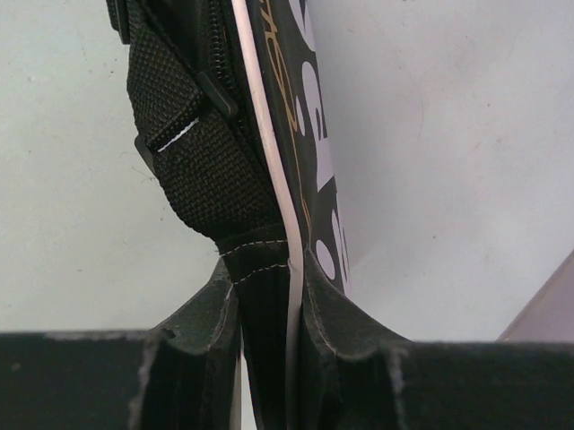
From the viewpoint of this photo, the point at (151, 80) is 0.09 meters away.
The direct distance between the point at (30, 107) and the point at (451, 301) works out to 0.38 meters.
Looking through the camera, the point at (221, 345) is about 0.07 meters away.
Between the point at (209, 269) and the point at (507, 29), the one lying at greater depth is the point at (507, 29).
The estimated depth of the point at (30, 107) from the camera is 0.24 meters.
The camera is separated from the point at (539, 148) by 0.43 meters.
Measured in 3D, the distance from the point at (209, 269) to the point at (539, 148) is 0.38 meters.
